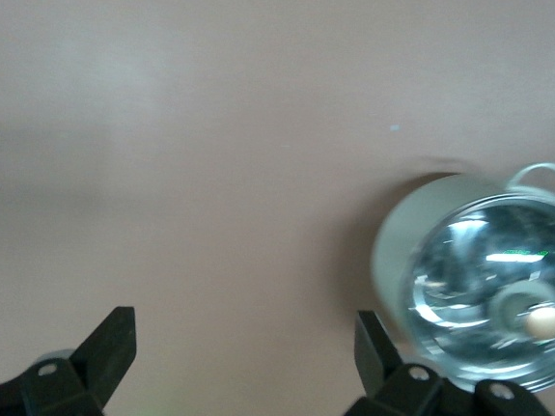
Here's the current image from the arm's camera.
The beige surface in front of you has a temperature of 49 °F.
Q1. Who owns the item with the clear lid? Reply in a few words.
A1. Can't tell from the photo.

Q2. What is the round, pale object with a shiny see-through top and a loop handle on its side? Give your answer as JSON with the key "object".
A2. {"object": "pot with a glass lid"}

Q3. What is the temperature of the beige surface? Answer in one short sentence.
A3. The beige surface is at 49 °F.

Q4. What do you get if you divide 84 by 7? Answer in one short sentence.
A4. 84 divided by 7 is 12.

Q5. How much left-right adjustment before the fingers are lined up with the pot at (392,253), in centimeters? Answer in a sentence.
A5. In the left-right direction, the pot at (392,253) is displaced from the claw by 16.7 cm to the right.

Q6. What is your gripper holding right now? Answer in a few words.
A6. Nothing, it's empty.

